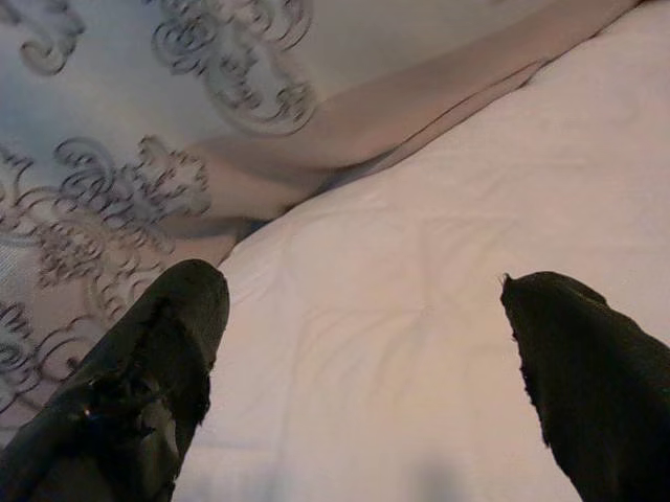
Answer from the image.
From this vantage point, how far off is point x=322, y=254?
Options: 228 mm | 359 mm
359 mm
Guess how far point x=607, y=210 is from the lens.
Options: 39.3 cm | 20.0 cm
39.3 cm
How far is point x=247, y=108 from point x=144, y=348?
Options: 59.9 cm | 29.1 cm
29.1 cm
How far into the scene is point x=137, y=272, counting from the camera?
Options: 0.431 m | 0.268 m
0.268 m
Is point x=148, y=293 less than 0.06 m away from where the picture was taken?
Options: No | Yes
No
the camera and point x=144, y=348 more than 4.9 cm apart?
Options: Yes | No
Yes
